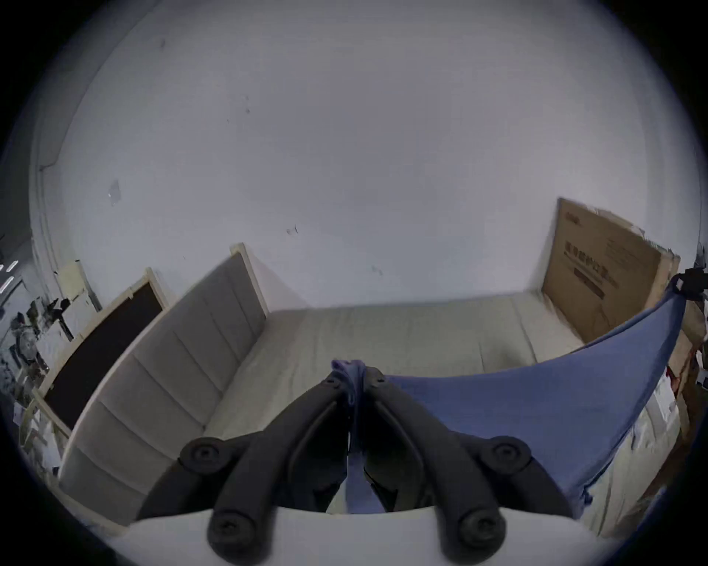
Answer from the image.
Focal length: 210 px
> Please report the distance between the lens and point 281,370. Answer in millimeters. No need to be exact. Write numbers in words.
seven hundred ten millimetres
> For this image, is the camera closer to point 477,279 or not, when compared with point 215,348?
no
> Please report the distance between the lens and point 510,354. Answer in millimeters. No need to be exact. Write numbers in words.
five hundred ninety-three millimetres
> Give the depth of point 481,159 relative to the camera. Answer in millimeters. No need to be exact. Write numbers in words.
six hundred seventeen millimetres
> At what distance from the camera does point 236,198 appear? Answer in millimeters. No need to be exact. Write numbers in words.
seven hundred sixty-nine millimetres
